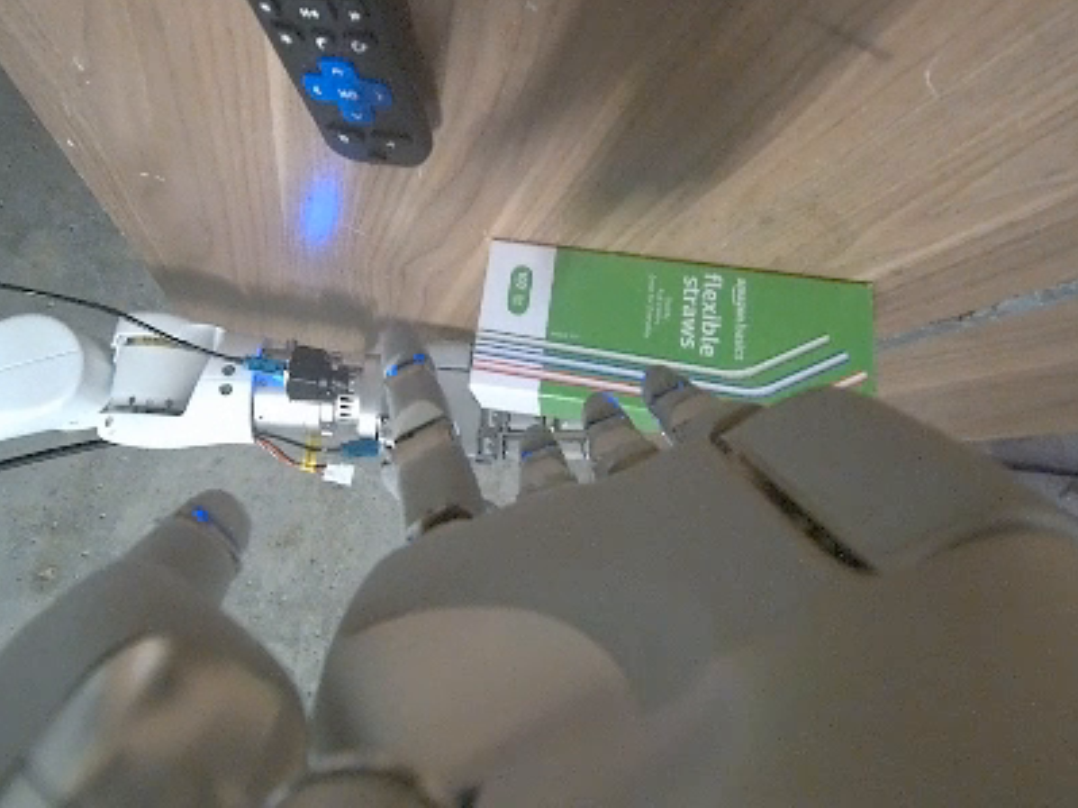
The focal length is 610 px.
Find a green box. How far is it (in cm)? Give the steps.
Pixel: (587, 312)
Endpoints: (479, 323), (871, 368)
Size in pixels = √((871 - 479)² + (368 - 323)²) = 395 px
Physical size ≈ 19.1 cm
Distance = focal length × physical size / size in pixels = 610 × 19.1 / 395 = 29.5 cm
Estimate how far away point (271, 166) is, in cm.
28.7
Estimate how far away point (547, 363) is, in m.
0.303
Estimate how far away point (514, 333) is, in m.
0.306
